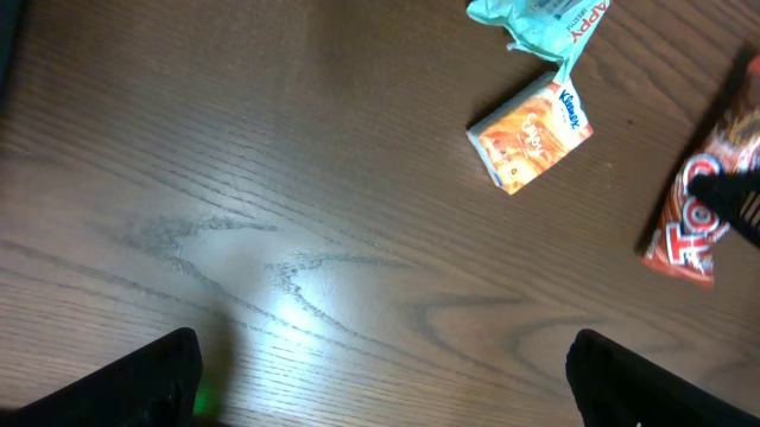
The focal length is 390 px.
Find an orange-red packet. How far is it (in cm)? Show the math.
Position in the image: (529, 134)
Endpoints: (486, 165), (578, 98)
Size in the image = sqrt((578 - 486)**2 + (165 - 98)**2) = 114 px
Actual size ~ 7.5 cm
Depth = focal length * actual size / size in the image = 390 * 7.5 / 114 = 25.7 cm
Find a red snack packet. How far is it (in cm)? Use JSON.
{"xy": [690, 230], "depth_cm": 31.1}
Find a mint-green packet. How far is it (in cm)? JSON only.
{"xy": [550, 25], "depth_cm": 23.0}
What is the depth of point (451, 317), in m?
0.33
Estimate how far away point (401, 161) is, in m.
0.28
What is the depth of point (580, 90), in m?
0.28
